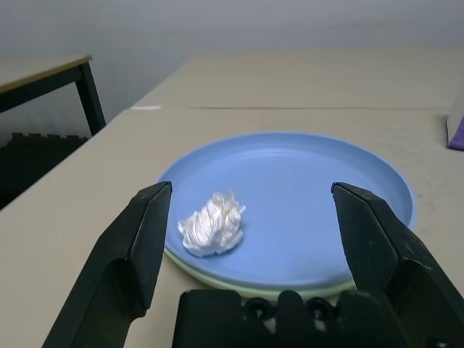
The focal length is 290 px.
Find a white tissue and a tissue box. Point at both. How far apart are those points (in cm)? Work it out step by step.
White tissue: pixel (212, 231), depth ≈ 17.7 cm
Tissue box: pixel (454, 122), depth ≈ 31.8 cm
Difference in the image plane ≈ 28.0 cm
Depth difference = 31.8 - 17.7 = 14.1 cm
Straight-line distance = sqrt(difference in the image plane^2 + depth difference^2) = sqrt(28.0^2 + 14.1^2) = 31.3 cm
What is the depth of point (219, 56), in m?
0.89
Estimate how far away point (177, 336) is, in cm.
5.6
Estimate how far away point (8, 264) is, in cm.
20.0
